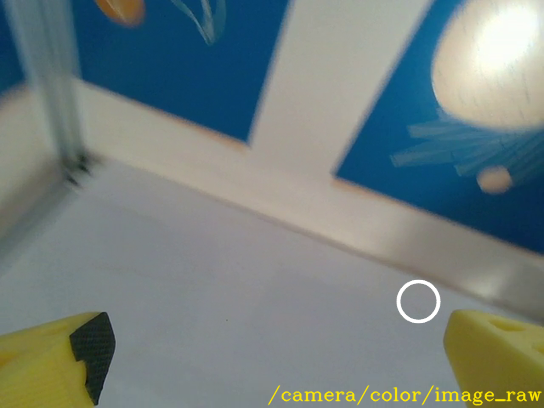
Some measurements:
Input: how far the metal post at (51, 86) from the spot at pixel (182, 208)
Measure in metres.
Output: 0.241 m
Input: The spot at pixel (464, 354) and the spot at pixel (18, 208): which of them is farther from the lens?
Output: The spot at pixel (18, 208)
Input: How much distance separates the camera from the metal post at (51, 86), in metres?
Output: 0.444 m
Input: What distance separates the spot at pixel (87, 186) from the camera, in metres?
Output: 0.504 m
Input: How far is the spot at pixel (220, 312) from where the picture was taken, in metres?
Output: 0.435 m
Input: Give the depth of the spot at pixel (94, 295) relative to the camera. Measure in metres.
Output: 0.405 m
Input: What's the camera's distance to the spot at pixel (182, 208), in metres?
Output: 0.527 m
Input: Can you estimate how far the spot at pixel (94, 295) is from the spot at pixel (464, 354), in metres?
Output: 0.422 m
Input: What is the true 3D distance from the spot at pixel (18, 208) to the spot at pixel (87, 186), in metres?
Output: 0.092 m
